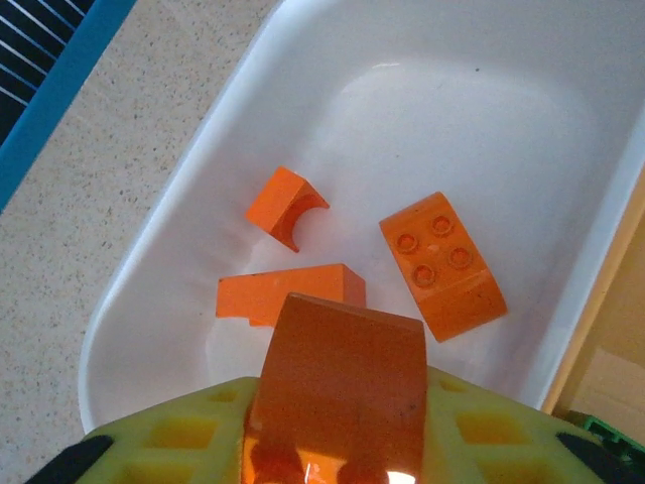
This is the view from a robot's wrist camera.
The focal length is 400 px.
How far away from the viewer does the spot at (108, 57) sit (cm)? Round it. 36
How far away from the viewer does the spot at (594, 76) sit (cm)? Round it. 16
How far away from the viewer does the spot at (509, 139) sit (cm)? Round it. 18
